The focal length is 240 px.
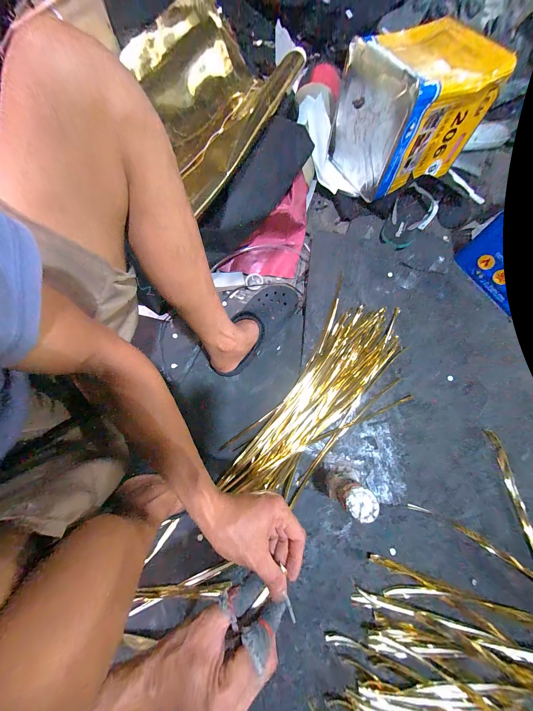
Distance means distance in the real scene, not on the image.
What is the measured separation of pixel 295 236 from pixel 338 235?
0.123 meters

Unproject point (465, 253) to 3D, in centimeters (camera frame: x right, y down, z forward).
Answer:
(50.2, -25.8, 61.1)

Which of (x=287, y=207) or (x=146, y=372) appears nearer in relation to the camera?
(x=146, y=372)

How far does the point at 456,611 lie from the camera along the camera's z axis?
43.2cm

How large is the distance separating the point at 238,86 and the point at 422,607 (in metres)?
1.170

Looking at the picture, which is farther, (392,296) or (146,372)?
(392,296)

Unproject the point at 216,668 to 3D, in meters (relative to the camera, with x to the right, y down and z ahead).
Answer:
(-0.046, 0.288, 0.223)

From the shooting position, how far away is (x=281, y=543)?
11.88 inches

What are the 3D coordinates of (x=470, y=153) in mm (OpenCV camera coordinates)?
(596, -590, 708)

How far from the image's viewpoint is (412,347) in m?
0.570

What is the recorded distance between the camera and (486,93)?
0.514m

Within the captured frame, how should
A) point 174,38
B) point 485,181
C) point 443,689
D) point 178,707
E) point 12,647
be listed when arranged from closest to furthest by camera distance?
point 12,647
point 178,707
point 443,689
point 174,38
point 485,181

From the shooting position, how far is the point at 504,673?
0.398 metres

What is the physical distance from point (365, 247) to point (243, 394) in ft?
1.632

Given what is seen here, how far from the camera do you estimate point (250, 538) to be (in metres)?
0.265

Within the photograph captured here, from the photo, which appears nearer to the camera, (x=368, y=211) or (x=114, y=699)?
(x=114, y=699)

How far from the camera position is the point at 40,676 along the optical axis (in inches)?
4.83

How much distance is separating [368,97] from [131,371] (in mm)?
758

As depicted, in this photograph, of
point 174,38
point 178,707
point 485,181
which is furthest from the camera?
point 485,181

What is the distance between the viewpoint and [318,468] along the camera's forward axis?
20.57 inches

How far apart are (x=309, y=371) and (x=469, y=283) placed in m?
0.465

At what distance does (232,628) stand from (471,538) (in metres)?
0.489

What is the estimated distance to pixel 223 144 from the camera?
0.553 m
